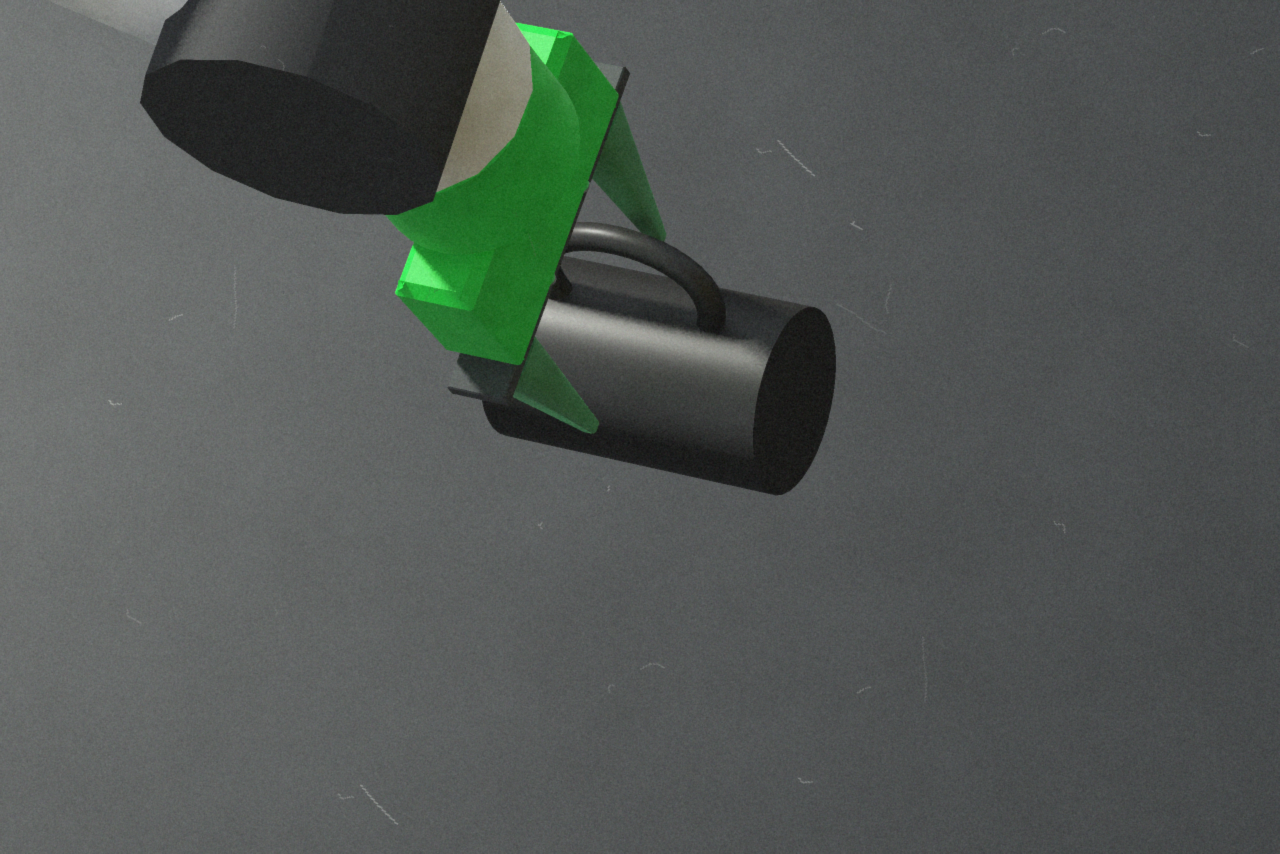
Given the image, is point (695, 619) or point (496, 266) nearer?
point (496, 266)

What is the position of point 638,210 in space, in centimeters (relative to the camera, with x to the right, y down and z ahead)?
(-0.1, -7.3, 184.1)

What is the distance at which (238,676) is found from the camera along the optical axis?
2125 mm

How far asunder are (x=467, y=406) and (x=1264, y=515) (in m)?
0.319

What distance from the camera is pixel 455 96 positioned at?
63.23 inches

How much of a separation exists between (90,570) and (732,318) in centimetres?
39.3

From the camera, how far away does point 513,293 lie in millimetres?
1744

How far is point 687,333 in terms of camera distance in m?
1.856

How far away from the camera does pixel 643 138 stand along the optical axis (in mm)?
2208

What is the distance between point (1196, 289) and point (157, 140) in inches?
16.80

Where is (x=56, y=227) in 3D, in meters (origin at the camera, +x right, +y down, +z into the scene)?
(-0.237, -0.081, 2.205)

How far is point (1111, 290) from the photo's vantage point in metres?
2.172

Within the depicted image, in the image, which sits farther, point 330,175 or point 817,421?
point 817,421

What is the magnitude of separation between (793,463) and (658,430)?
0.052 m

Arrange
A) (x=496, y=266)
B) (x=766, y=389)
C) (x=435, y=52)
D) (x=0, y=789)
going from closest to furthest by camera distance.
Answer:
(x=435, y=52)
(x=496, y=266)
(x=766, y=389)
(x=0, y=789)

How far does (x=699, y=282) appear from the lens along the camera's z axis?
6.034ft

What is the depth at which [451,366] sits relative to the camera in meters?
2.173
